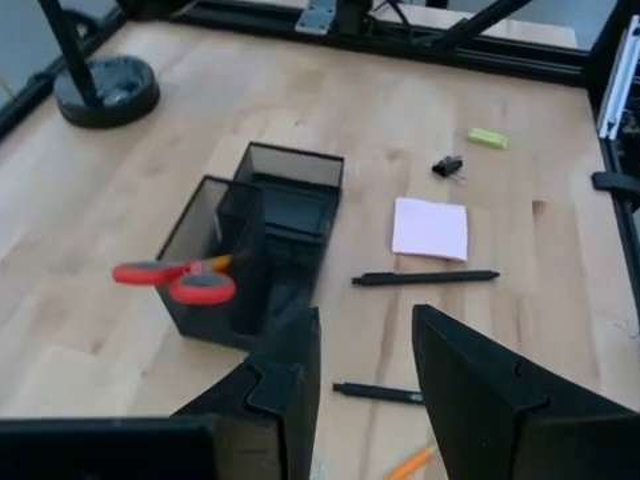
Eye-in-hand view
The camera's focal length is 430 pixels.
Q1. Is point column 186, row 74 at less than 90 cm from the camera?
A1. yes

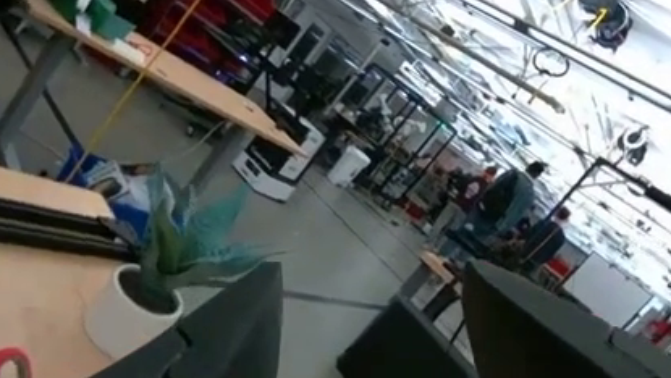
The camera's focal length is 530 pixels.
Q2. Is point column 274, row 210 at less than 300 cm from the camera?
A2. no

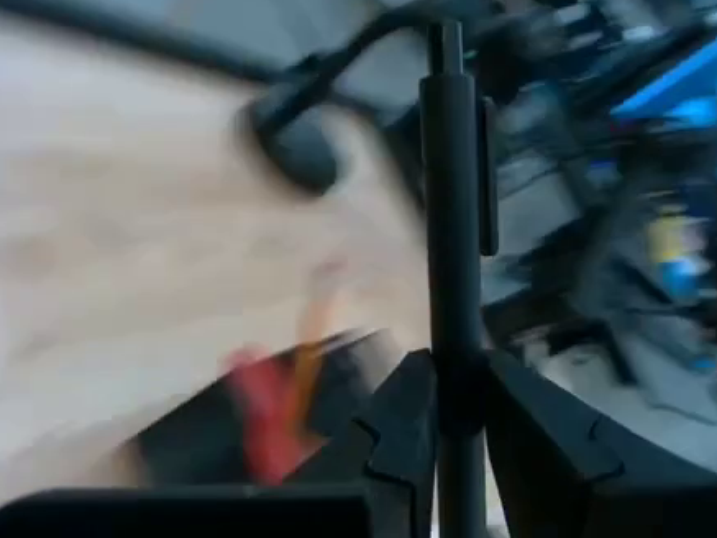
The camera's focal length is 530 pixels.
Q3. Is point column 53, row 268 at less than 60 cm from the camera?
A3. yes

